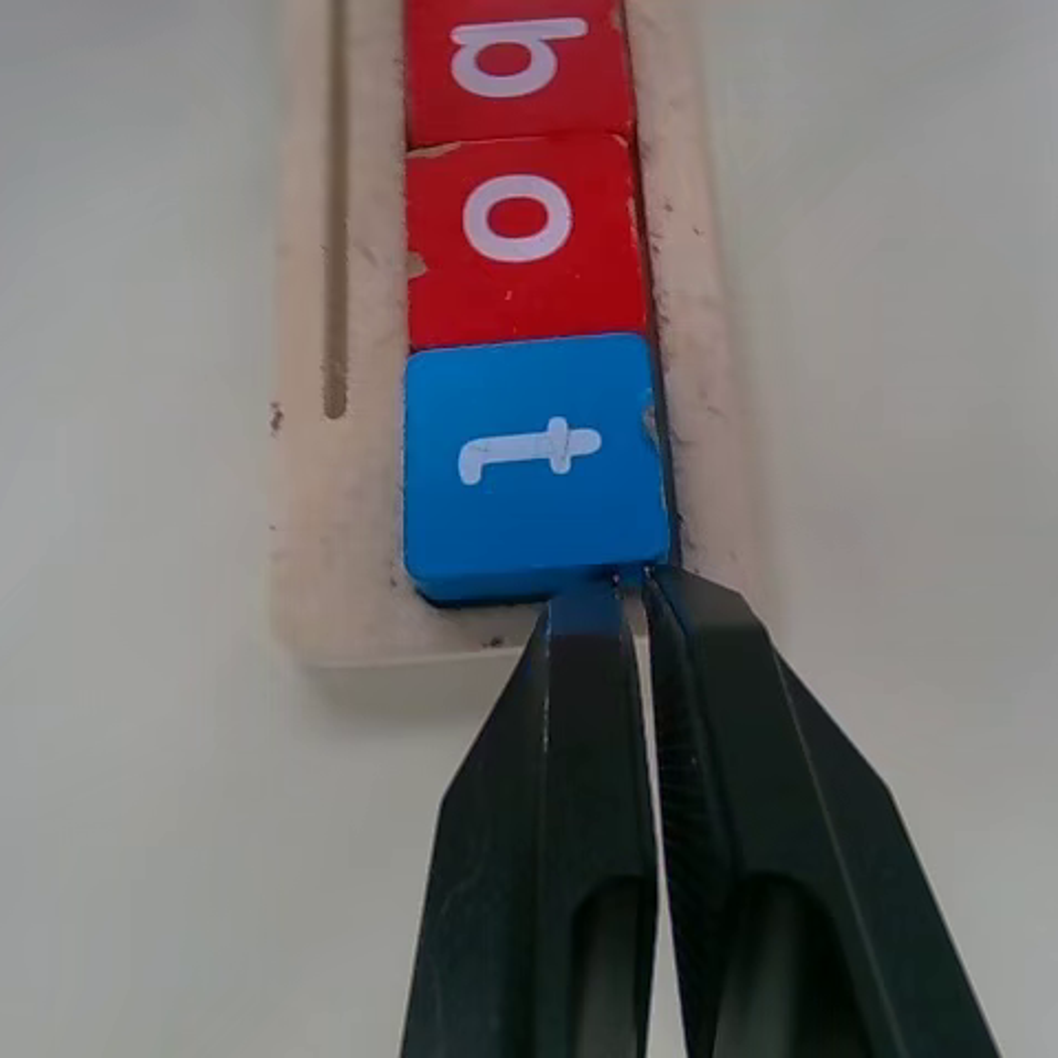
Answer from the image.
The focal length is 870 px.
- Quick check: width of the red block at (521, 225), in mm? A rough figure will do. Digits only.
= 30
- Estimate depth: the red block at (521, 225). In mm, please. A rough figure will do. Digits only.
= 115
